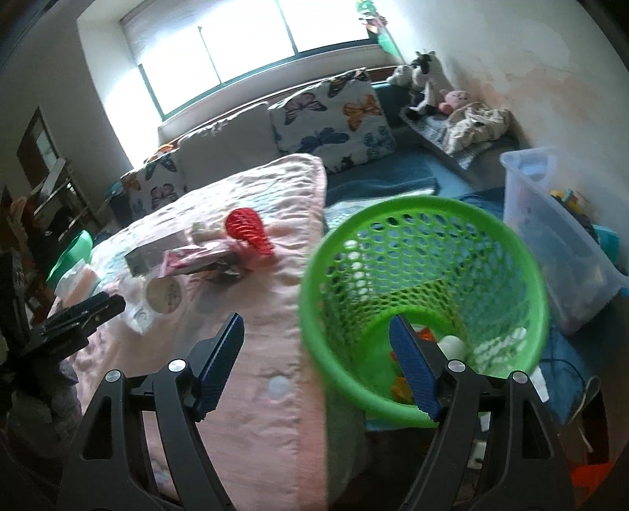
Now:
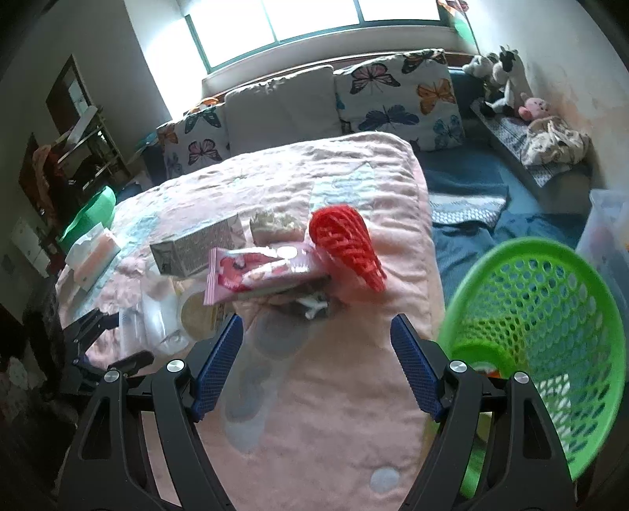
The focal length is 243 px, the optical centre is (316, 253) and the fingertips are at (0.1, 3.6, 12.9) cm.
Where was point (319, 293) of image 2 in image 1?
[233, 266]
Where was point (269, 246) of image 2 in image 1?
[202, 243]
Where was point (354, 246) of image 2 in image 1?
[247, 228]
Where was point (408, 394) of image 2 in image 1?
[289, 317]
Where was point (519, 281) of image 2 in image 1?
[403, 237]
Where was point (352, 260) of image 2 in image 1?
[245, 237]
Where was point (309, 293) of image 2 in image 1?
[228, 268]
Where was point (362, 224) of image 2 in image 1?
[256, 216]
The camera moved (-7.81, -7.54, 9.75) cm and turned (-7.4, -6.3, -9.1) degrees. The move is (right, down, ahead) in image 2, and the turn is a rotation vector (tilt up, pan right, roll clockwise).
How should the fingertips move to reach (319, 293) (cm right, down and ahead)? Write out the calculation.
Same point in image 1: (233, 266)
Lens distortion: small
Corrected for the turn = (233, 266) rotated by (7.4, 6.3, 9.1) degrees = (263, 224)
Shift in y = 224 - 293 = -69 px
Pixels from centre = 224 - 253 = -29 px
Depth = (focal length × move down - pixels from centre × move ahead) / shift = (243 × (-7.54) - (-29) × 9.75) / (-69) = (-1832.22 - (-282.75)) / (-69) = -1549.47 / (-69) = 22.5 cm
Right of the camera = (x - centre x) × depth / focal length = (319 - 316) × 22.5 / 243 = 0.3 cm
Down from the camera = (y - centre y) × depth / focal length = (293 - 253) × 22.5 / 243 = 3.7 cm
Offset = (right, down, depth) - fingertips = (0.3, 3.7, 22.5) - (0.1, 3.6, 12.9) = (0.2, 0.1, 9.6) cm
Between the fingers? no
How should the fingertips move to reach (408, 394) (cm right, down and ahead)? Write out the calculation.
Same point in image 1: (289, 317)
Lens distortion: too large to triangulate
Depth ≈ 15.0 cm
Right of the camera ≈ 6.9 cm
Down from the camera ≈ 10.5 cm
Offset = (right, down, depth) - fingertips = (6.9, 10.5, 15.0) - (0.1, 3.6, 12.9) = (6.8, 6.9, 2.1) cm
Between the fingers? no
